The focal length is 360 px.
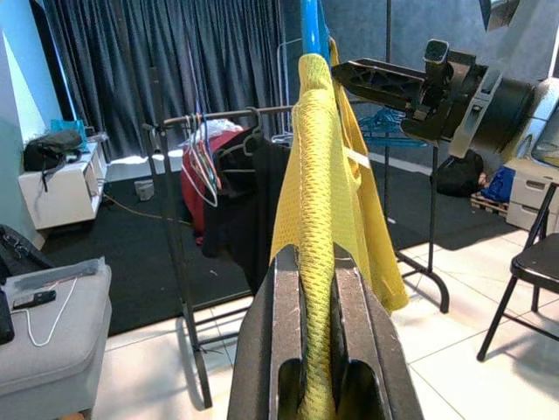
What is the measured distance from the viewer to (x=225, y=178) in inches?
41.29

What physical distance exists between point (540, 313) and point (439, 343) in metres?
0.421

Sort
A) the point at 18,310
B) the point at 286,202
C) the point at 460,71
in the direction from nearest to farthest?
1. the point at 286,202
2. the point at 460,71
3. the point at 18,310

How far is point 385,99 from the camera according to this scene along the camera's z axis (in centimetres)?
26.0

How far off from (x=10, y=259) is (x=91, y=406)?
2.489 feet

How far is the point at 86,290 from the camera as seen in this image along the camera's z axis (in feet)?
3.619

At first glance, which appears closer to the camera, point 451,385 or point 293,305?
point 293,305

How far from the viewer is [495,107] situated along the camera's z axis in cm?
22.2

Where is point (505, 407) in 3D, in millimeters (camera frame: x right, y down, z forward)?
(609, 545, 965)

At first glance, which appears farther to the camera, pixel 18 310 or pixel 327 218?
pixel 18 310

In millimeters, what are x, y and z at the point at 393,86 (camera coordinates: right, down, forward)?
(78, -86, 250)

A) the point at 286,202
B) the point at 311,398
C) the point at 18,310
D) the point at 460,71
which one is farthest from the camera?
the point at 18,310

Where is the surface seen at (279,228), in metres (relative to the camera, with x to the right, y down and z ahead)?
(-0.001, 0.007, 0.120)

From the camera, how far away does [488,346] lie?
1098mm

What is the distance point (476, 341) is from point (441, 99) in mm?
1187

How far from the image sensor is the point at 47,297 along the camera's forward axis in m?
1.049

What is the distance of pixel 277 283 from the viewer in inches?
3.10

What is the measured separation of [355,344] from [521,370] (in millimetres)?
1306

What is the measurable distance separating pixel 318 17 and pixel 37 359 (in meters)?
1.048

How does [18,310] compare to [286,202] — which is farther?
[18,310]

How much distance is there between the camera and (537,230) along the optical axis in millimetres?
1153

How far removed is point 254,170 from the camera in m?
1.034
